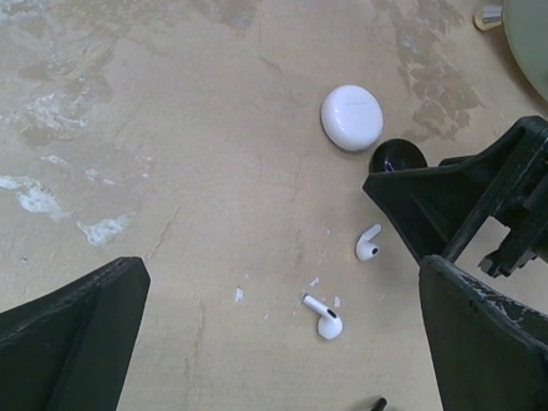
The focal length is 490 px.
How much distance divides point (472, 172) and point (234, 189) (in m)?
0.145

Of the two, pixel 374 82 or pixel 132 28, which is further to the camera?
pixel 374 82

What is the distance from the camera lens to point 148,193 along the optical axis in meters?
0.289

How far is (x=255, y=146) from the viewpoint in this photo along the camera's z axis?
0.327 m

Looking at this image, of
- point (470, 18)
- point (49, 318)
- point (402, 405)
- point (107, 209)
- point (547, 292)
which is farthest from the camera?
point (470, 18)

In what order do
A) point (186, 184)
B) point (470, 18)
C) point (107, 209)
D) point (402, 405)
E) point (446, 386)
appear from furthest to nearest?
1. point (470, 18)
2. point (402, 405)
3. point (186, 184)
4. point (107, 209)
5. point (446, 386)

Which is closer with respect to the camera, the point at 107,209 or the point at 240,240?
the point at 107,209

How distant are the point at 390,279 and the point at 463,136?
15.8 cm

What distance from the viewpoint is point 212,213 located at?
30.4cm

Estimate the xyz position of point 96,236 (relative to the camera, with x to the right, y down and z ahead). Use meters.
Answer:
(-0.097, 0.016, 0.273)

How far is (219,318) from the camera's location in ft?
0.962

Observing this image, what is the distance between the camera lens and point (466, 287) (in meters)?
0.112

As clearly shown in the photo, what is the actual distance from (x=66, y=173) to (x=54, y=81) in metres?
0.054

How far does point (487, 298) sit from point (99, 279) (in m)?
0.091

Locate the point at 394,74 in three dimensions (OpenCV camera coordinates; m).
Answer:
(0.101, -0.110, 0.397)

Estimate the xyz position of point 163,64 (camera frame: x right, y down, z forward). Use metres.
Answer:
(-0.070, -0.090, 0.310)

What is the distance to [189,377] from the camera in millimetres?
279

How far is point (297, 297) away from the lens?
1.044 ft

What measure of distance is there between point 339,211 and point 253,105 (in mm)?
96

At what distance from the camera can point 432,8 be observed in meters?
0.437

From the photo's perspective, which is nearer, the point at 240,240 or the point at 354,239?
the point at 240,240

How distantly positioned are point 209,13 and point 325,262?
0.620ft

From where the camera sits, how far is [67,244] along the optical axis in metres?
0.266
